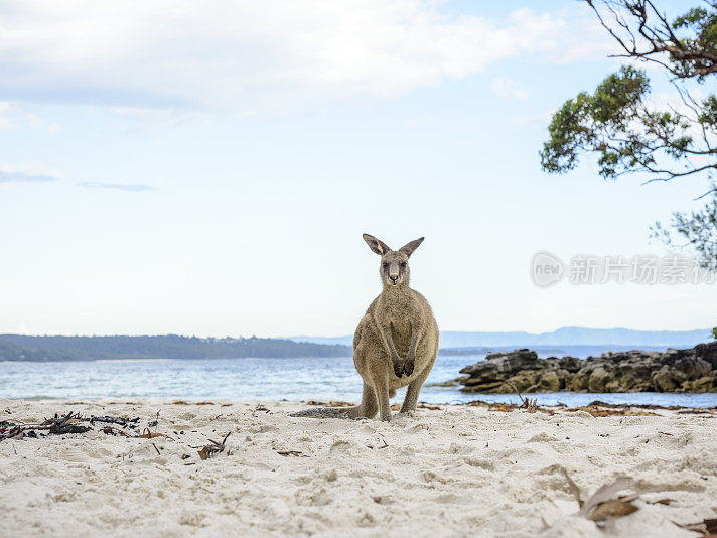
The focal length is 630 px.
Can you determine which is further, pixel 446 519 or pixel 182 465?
pixel 182 465

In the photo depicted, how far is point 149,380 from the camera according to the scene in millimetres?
33070

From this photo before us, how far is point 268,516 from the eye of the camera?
9.76ft

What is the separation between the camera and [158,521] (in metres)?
2.90

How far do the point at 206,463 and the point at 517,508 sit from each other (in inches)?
82.8

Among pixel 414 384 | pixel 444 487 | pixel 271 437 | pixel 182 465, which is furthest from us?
pixel 414 384

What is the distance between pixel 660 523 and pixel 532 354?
1906 cm

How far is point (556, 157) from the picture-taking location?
16.1 metres

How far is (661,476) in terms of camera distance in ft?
11.0

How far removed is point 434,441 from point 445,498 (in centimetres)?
167

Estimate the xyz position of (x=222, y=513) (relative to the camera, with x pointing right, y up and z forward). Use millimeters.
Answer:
(-656, -1174, 3046)

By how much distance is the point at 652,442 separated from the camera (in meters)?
4.38

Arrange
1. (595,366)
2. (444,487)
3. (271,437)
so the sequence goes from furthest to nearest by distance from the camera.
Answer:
1. (595,366)
2. (271,437)
3. (444,487)

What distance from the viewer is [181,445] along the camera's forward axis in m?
4.79

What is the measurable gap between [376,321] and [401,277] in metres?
0.53

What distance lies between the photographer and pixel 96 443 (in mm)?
4688

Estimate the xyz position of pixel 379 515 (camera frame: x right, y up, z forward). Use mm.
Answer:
(95, -1135, 2927)

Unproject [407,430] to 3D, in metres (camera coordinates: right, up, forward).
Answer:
(0.42, -1.38, 5.41)

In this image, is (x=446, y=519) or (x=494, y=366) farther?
(x=494, y=366)

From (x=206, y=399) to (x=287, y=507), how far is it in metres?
13.1

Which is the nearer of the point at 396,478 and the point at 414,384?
the point at 396,478

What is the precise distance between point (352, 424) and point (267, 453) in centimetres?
173

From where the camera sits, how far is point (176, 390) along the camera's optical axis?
898 inches
